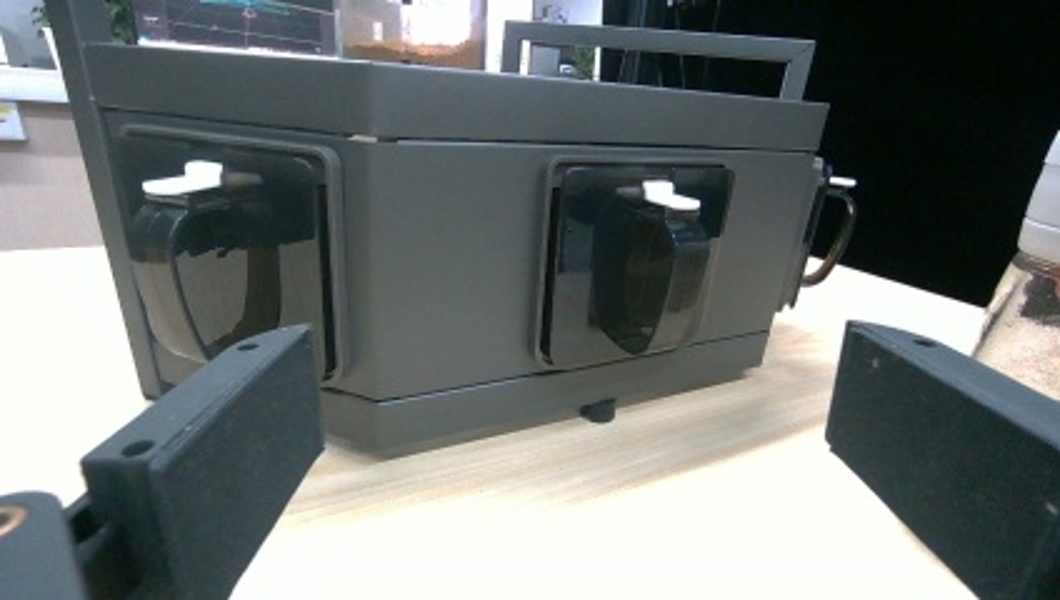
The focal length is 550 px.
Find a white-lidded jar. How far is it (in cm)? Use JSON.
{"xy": [1031, 301], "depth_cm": 19.1}
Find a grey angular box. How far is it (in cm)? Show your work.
Pixel: (451, 251)
Edge pixels: (435, 443), (453, 71)
Size in the image = √((453 − 435)² + (443 − 71)²) = 372 px
Physical size ≈ 14.1 cm
Distance = focal length × physical size / size in the image = 550 × 14.1 / 372 = 20.8 cm
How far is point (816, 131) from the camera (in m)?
0.256
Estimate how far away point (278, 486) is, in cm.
8.2
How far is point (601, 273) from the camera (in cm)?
21.6
